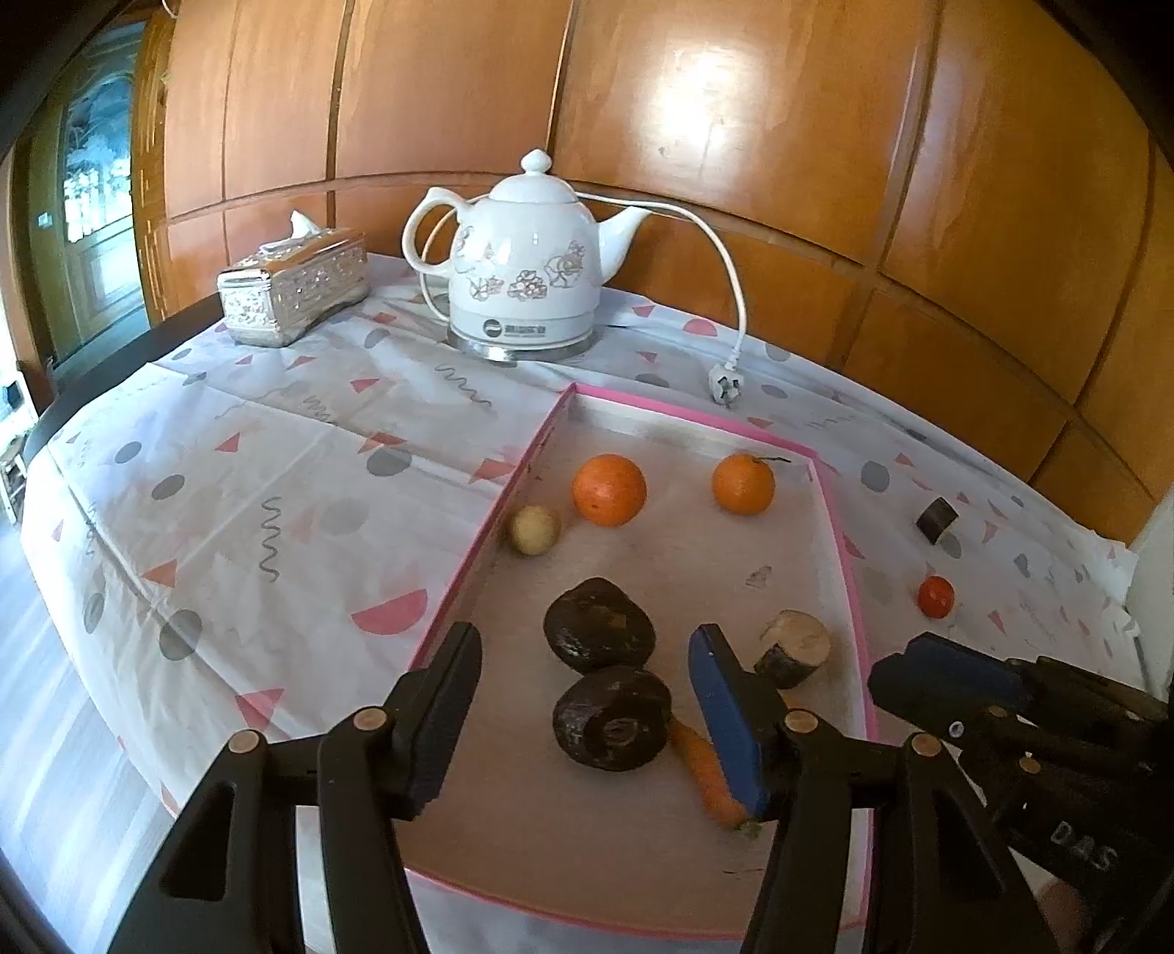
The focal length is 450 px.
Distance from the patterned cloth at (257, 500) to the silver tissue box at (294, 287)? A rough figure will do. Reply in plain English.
It comes to 291 mm.
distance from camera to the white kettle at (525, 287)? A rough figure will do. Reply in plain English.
Depth: 344 mm.
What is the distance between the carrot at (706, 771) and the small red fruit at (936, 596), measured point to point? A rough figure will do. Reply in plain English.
Around 220 mm, point to point.
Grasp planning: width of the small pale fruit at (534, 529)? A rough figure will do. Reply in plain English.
Around 27 mm across.
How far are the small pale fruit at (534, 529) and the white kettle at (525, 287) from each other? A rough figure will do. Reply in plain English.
My estimate is 237 mm.
